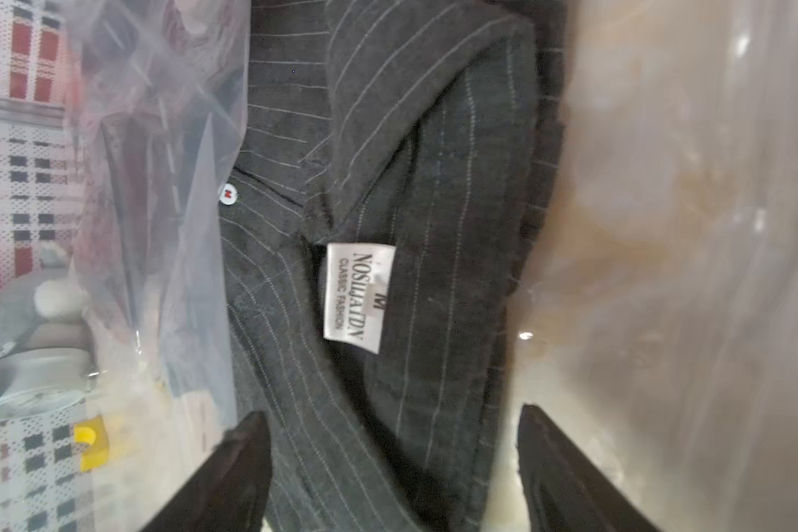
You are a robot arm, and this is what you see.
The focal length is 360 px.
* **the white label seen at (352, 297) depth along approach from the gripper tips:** 5.1 centimeters.
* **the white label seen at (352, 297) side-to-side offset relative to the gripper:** Left 1.5 centimeters.
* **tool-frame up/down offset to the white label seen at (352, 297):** Up 0.5 centimeters.
